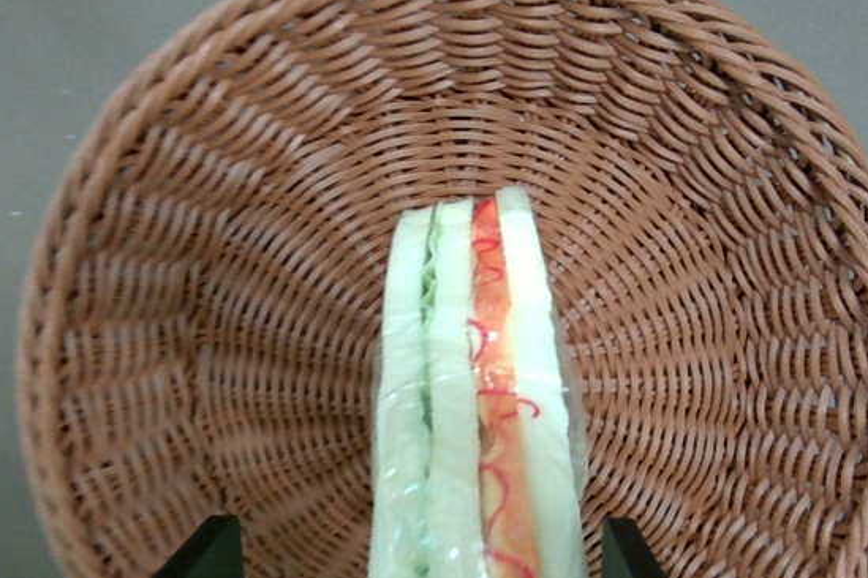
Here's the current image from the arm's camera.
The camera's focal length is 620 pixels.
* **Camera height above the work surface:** 25.2 cm
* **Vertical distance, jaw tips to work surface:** 9.4 cm
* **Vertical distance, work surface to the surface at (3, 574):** 0.0 cm
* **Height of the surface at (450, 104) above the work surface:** 1.6 cm
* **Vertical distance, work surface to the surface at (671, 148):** 2.4 cm
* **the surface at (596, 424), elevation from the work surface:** 1.8 cm
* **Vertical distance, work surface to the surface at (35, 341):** 5.4 cm
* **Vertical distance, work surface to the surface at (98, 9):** 0.0 cm
